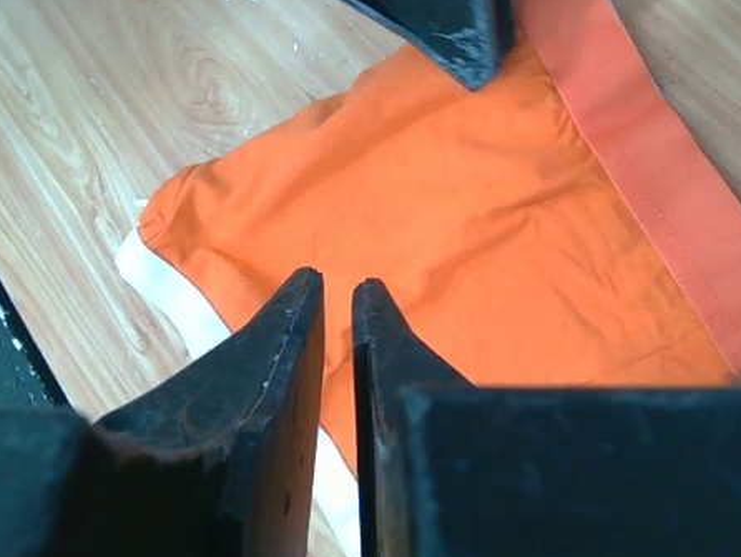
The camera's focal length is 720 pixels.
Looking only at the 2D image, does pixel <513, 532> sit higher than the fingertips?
No.

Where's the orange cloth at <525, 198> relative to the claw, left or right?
To center on the orange cloth at <525, 198>, the arm must translate right.

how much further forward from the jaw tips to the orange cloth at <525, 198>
To be level with the orange cloth at <525, 198>, the gripper must still advance 89 millimetres.

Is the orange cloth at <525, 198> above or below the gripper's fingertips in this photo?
In the photo, the orange cloth at <525, 198> is above the gripper's fingertips.

